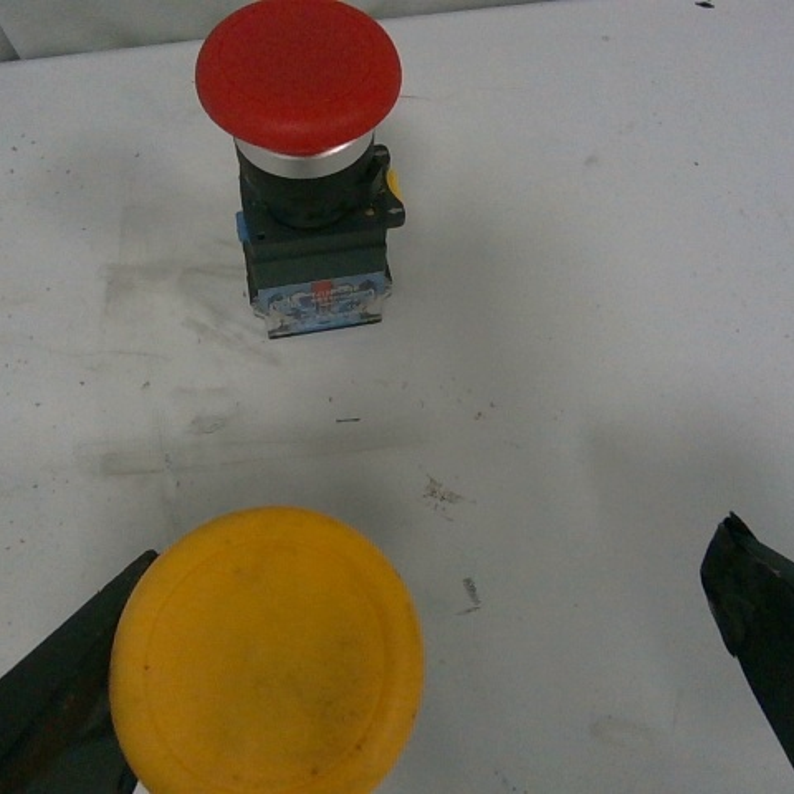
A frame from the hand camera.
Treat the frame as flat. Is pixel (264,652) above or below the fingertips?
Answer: below
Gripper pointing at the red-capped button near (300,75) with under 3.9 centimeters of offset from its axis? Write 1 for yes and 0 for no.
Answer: 0
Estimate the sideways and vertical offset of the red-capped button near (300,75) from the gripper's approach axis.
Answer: 19 millimeters left, then 62 millimeters up
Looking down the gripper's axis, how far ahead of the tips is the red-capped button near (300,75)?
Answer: 60 millimeters
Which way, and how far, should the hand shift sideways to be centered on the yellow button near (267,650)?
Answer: 18 millimeters left
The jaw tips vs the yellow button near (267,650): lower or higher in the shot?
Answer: higher
